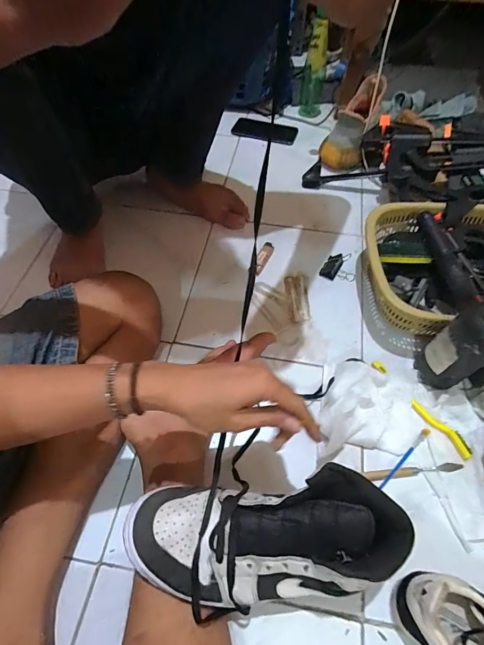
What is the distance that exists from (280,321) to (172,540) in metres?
0.36

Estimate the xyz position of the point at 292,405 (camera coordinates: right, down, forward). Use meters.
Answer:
(0.045, 0.074, 0.318)

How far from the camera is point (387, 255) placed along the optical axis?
0.58m

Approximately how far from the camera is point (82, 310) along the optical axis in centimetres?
44.4

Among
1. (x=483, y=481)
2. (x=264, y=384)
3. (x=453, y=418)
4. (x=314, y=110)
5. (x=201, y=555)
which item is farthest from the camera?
(x=314, y=110)

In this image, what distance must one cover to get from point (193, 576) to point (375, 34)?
1.01 metres

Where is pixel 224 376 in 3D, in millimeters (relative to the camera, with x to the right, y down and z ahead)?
(-15, 47, 308)

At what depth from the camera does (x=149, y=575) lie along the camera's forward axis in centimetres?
33.4

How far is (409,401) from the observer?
0.51 meters

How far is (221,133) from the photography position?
88.2 centimetres

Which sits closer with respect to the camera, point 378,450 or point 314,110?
point 378,450

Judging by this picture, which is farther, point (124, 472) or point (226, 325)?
point (226, 325)

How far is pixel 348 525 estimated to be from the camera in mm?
347

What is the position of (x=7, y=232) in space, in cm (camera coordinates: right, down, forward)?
(-45.7, -17.5, 70.1)

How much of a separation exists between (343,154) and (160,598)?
82.0cm

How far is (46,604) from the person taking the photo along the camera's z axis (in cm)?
35.4

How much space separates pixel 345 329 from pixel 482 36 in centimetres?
104.2

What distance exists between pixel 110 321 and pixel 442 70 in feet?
4.19

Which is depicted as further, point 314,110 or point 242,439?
point 314,110

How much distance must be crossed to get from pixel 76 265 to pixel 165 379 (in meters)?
0.41

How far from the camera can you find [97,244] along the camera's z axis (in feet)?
2.04

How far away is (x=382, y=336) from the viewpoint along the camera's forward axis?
22.99 inches

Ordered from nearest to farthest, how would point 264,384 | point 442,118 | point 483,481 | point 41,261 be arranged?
point 264,384 → point 483,481 → point 41,261 → point 442,118
